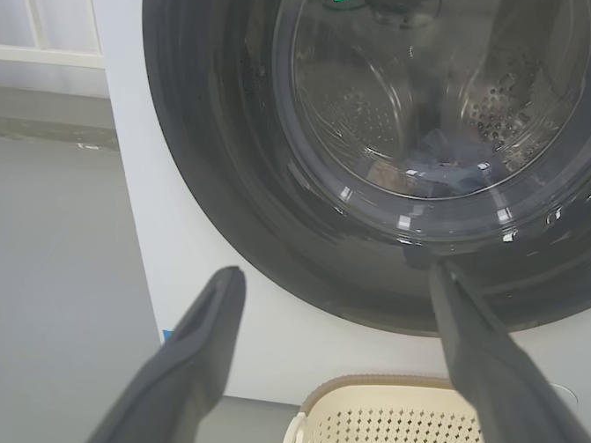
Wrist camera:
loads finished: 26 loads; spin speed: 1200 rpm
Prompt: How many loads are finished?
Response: 26 loads

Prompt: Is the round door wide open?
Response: No, it's closed.

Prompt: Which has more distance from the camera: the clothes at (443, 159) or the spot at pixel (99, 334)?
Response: spot at pixel (99, 334)

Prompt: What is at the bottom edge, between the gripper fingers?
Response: It is a cream plastic basket with small holes.

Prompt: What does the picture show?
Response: A gripper's two dark fingers are in front of a white front-loading washing machine with a closed round door, with a cream basket below it.

